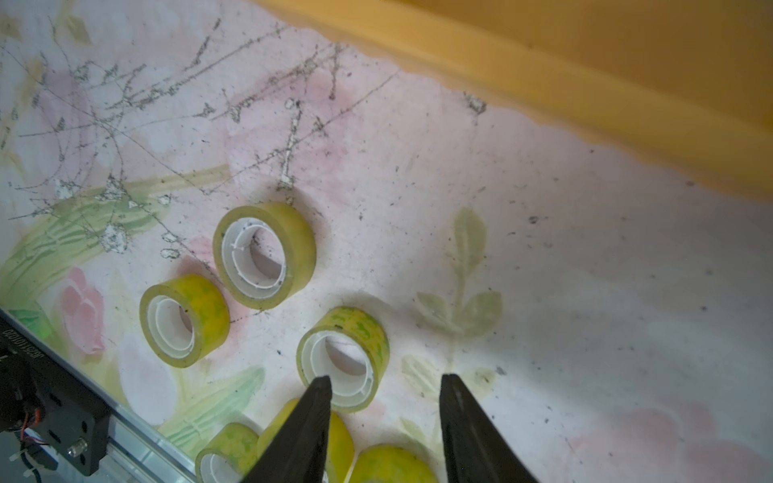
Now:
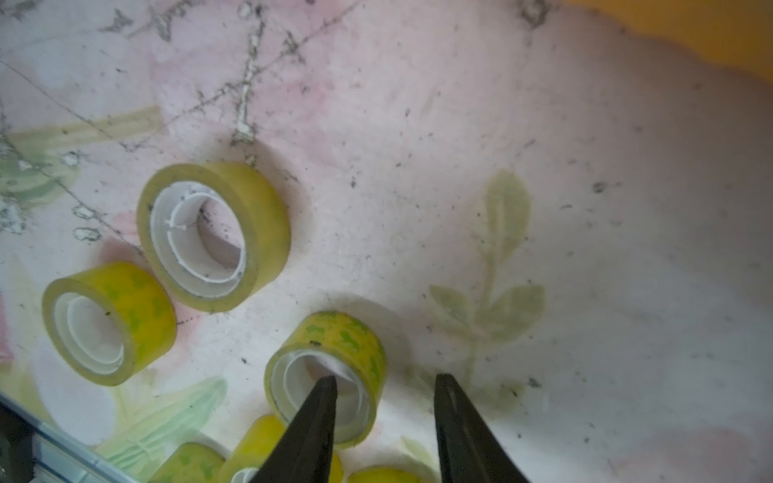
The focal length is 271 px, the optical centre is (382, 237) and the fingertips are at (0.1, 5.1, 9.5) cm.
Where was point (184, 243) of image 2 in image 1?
[242, 260]
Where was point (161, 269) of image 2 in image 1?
[227, 278]
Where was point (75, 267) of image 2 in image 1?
[159, 278]
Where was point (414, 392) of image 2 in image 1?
[409, 378]
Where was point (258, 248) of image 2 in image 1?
[294, 264]
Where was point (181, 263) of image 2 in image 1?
[240, 274]
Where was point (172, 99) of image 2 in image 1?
[237, 160]
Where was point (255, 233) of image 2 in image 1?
[292, 253]
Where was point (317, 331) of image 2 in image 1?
[339, 319]
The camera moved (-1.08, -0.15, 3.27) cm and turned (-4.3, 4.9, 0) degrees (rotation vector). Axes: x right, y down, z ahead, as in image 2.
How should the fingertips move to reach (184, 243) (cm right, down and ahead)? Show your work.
Same point in image 1: (242, 260)
Lens distortion: small
Corrected for the turn = (242, 260) rotated by (4.3, -4.9, 0) degrees = (212, 240)
Shift in x = 212 − 184 = 28 px
Pixels from centre = 212 − 382 = -170 px
Depth = (focal length × move right − pixels from centre × move ahead) / shift = (271 × (-1.08) − (-170) × 3.27) / 28 = (-292.68 − (-555.9)) / 28 = 263.22 / 28 = 9.4 cm
Right of the camera = (x − centre x) × depth / focal length = (184 − 382) × 9.4 / 271 = -6.9 cm
Down from the camera = (y − centre y) × depth / focal length = (243 − 237) × 9.4 / 271 = 0.2 cm
Offset = (right, down, depth) − fingertips = (-6.9, 0.2, 9.4) − (0.1, 5.1, 9.5) = (-7.0, -4.9, -0.1) cm
Is that point where the fingertips would close? no
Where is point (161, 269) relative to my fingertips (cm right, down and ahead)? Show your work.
Same point in image 1: (227, 278)
Lens distortion: small
Corrected for the turn = (227, 278) rotated by (4.3, -4.9, 0) degrees = (196, 259)
Shift in x = 196 − 161 = 35 px
Pixels from centre = 196 − 382 = -186 px
Depth = (focal length × move right − pixels from centre × move ahead) / shift = (271 × (-1.08) − (-186) × 3.27) / 35 = (-292.68 − (-608.22)) / 35 = 315.54 / 35 = 9.0 cm
Right of the camera = (x − centre x) × depth / focal length = (161 − 382) × 9.0 / 271 = -7.3 cm
Down from the camera = (y − centre y) × depth / focal length = (269 − 237) × 9.0 / 271 = 1.1 cm
Offset = (right, down, depth) − fingertips = (-7.3, 1.1, 9.0) − (0.1, 5.1, 9.5) = (-7.4, -4.0, -0.5) cm
Is that point where the fingertips would close? no
